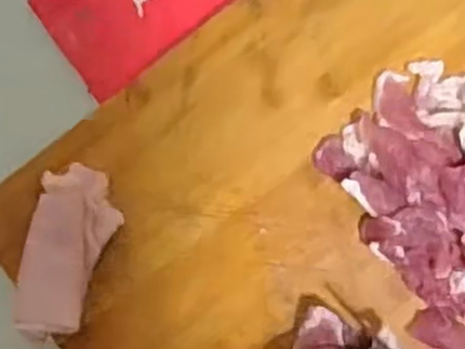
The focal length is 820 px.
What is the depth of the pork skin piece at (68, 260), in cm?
52.2
